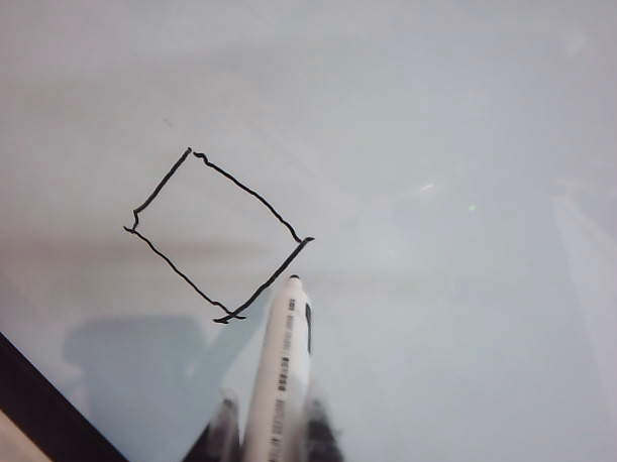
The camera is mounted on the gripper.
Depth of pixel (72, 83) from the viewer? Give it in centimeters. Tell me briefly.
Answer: Measured from the camera, pixel (72, 83) is 25.0 cm away.
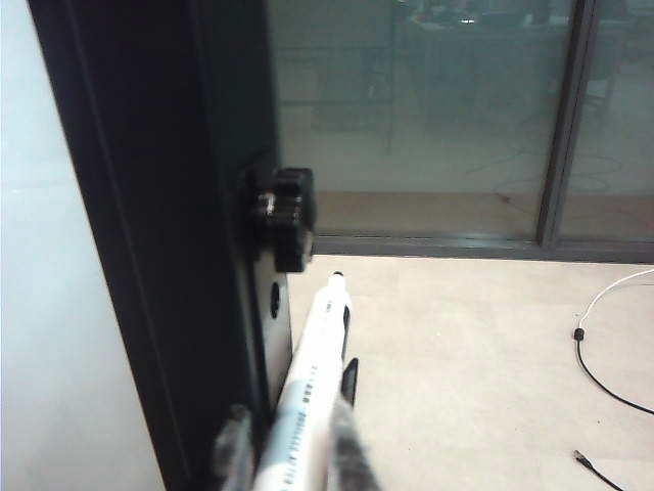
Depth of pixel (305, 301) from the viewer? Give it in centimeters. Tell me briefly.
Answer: Measured from the camera, pixel (305, 301) is 161.8 cm away.
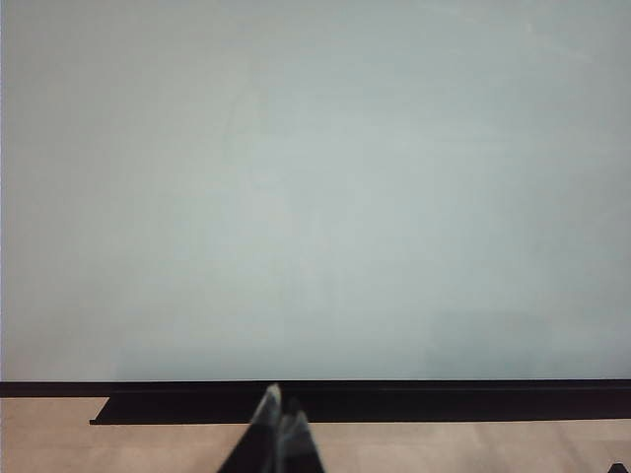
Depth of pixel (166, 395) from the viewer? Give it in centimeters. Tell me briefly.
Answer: Measured from the camera, pixel (166, 395) is 48.5 cm away.
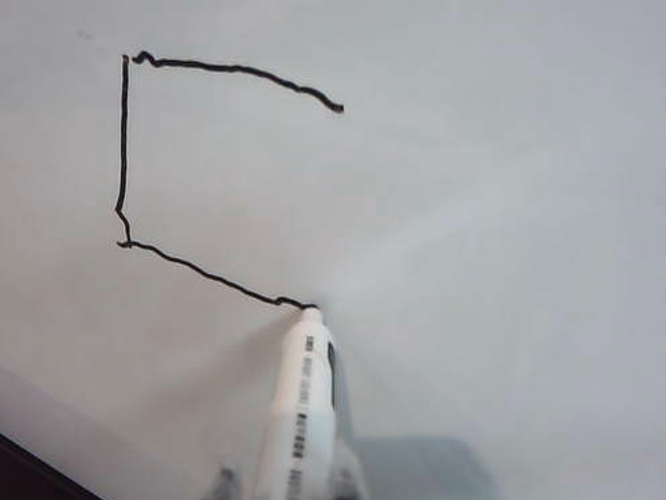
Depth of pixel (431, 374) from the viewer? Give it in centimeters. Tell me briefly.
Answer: Measured from the camera, pixel (431, 374) is 17.9 cm away.
